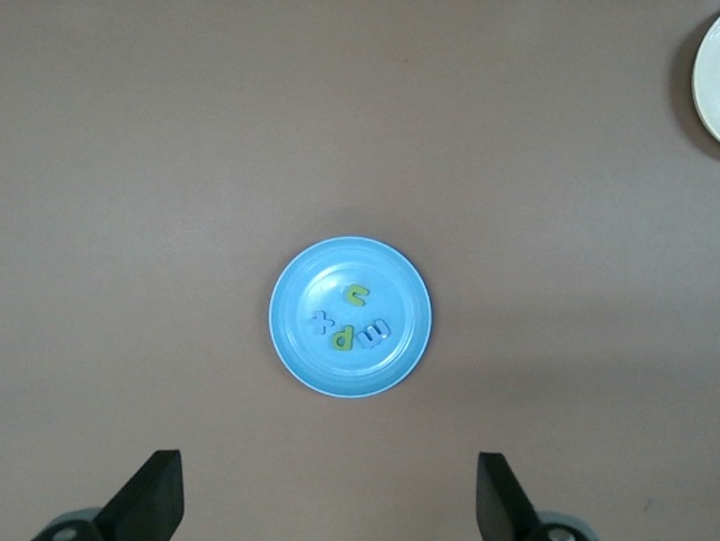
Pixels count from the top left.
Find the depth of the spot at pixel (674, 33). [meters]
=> 0.641 m.
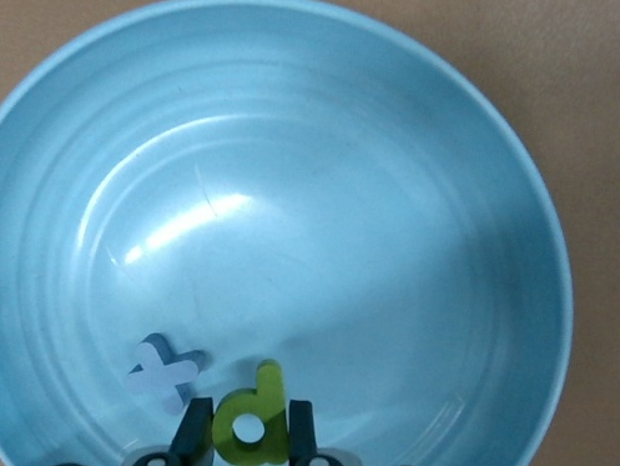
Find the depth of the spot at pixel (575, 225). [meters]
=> 0.166 m.
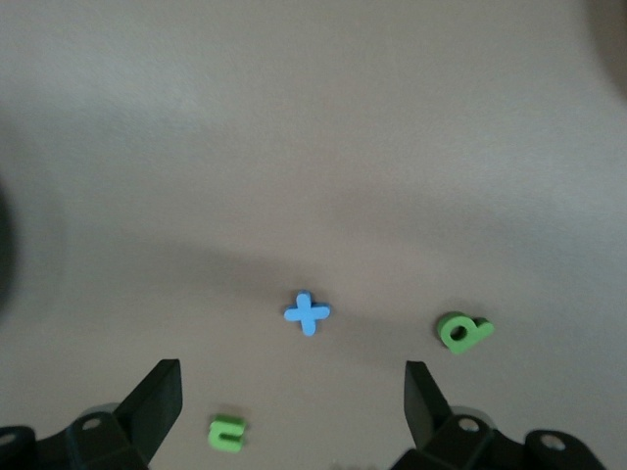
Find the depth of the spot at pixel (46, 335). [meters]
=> 0.270 m.
